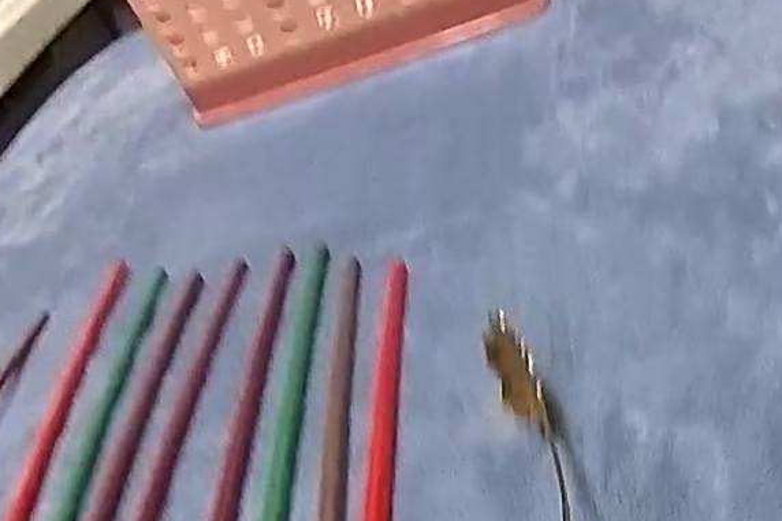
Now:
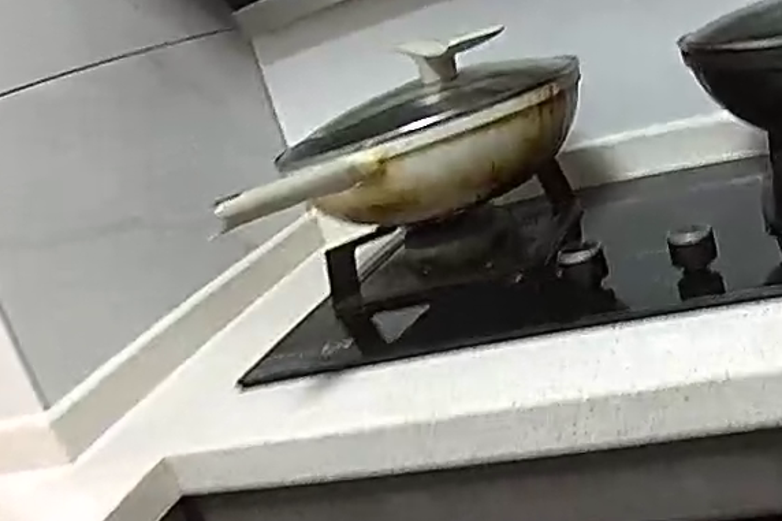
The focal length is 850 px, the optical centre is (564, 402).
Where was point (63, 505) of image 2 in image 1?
out of view
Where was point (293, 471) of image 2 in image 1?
out of view
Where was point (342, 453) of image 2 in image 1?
out of view
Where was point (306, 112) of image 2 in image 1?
out of view
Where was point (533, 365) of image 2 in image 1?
out of view
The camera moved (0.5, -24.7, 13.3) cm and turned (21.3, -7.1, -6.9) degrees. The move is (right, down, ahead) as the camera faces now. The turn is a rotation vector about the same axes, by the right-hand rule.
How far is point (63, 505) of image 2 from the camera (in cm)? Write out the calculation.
Same point in image 1: out of view, so can't triangulate
Depth ≈ 63.8 cm
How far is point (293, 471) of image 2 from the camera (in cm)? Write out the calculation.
Same point in image 1: out of view, so can't triangulate
Depth ≈ 64.2 cm
